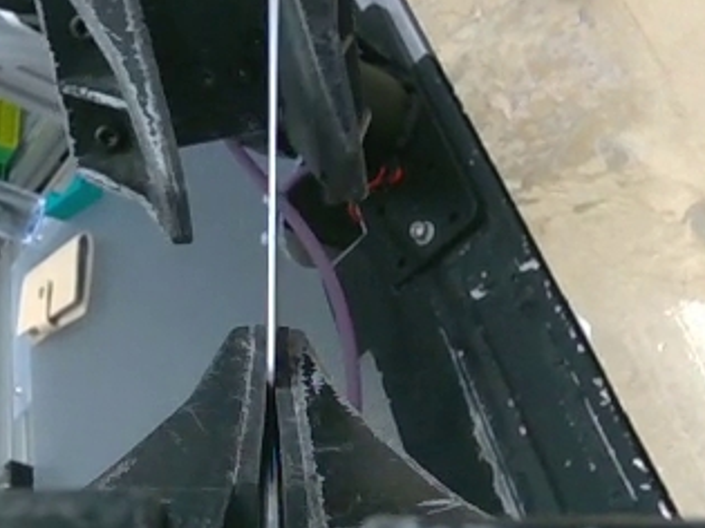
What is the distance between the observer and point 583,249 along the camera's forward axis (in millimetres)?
418

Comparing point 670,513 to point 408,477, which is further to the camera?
point 408,477

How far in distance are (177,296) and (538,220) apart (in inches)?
12.52

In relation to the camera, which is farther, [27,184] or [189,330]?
[27,184]

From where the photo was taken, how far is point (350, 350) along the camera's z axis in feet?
1.64

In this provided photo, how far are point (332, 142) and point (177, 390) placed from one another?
0.47 meters

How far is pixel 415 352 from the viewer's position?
466 millimetres

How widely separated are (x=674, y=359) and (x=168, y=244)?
429 mm

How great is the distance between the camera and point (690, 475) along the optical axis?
13.86 inches

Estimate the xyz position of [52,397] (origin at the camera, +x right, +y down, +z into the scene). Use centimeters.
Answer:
(-26.9, 11.9, 77.2)

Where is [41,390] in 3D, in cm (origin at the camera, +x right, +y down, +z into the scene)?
(-28.6, 11.6, 79.1)

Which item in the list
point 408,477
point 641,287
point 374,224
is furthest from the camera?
point 374,224

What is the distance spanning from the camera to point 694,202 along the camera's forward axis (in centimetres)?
38.3

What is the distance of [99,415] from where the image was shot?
699 millimetres

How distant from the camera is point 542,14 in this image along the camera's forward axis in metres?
0.48

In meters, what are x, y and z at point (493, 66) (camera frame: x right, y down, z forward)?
(0.078, -0.110, 0.495)

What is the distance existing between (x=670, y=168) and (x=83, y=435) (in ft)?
1.68

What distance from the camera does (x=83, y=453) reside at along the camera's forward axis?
0.70 m

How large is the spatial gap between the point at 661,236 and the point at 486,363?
0.335 ft

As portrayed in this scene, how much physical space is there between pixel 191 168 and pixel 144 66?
0.53 m

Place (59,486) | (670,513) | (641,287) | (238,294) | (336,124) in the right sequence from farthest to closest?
(59,486), (238,294), (641,287), (336,124), (670,513)

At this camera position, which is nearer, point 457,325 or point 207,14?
point 207,14

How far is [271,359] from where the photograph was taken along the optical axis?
0.410 feet
